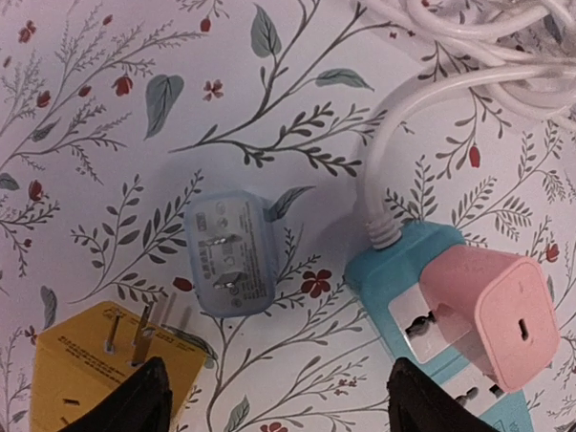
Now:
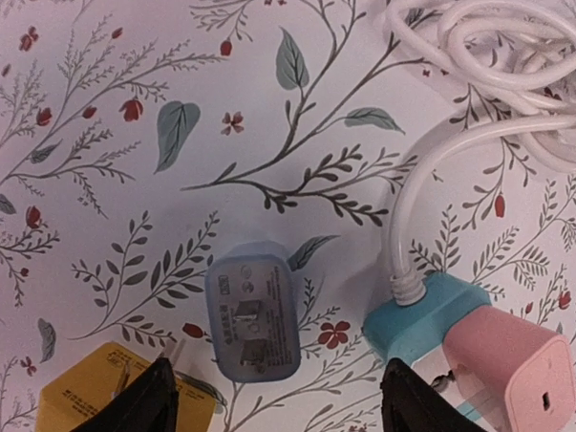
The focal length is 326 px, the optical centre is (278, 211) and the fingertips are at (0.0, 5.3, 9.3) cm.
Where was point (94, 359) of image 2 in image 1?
[90, 314]
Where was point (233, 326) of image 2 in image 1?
[210, 260]
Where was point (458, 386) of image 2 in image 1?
[441, 329]
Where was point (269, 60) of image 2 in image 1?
[245, 33]
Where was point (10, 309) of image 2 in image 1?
[14, 280]
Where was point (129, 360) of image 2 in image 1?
[123, 316]
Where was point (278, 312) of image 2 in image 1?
[251, 244]
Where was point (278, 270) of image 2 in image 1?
[249, 206]
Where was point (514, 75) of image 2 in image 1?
[474, 26]
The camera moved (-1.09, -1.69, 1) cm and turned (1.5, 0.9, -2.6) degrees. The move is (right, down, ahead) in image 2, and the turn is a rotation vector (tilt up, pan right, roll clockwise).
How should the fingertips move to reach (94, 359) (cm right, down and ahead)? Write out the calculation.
Same point in image 1: (90, 314)
Lens distortion: too large to triangulate
Depth by eye ≈ 11.3 cm
Right of the camera ≈ -7.8 cm
Down from the camera ≈ 6.3 cm
Offset = (right, down, depth) - fingertips = (-7.8, 6.3, 11.3) - (0.0, 5.3, 9.3) = (-7.8, 1.0, 2.0) cm
Is that point where the fingertips would close? no
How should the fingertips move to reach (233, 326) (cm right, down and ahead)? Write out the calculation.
Same point in image 1: (210, 260)
Lens distortion: small
Without the rotation = (210, 260) rotated by (-1.5, -0.9, 2.6) degrees = (202, 266)
Shift in y = 266 - 326 = -60 px
Pixels from centre = 266 - 211 = 55 px
Depth = (focal length × move down - pixels from centre × move ahead) / shift = (326 × (-1.69) - 55 × 1) / (-60) = (-550.94 - 55) / (-60) = -605.94 / (-60) = 10.1 cm
Right of the camera ≈ -1.4 cm
Down from the camera ≈ 3.8 cm
Offset = (right, down, depth) - fingertips = (-1.4, 3.8, 10.1) - (0.0, 5.3, 9.3) = (-1.4, -1.5, 0.8) cm
Is that point where the fingertips would close? maybe
